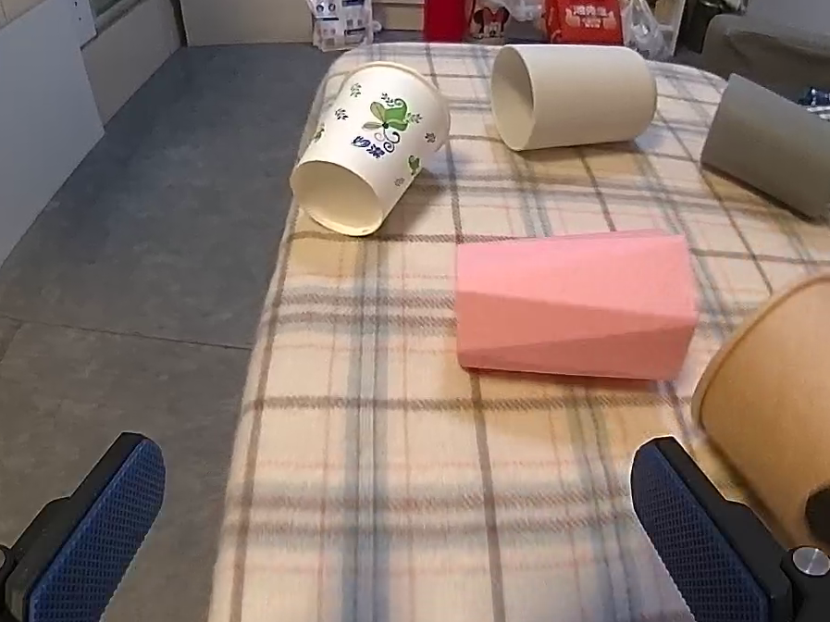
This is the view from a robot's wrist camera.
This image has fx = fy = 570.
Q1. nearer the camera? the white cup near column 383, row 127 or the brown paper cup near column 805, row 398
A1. brown paper cup

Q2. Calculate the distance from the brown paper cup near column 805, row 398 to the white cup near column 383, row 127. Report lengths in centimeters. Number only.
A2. 23

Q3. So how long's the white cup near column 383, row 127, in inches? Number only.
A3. 4

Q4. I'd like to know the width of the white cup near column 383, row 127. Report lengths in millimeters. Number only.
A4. 59

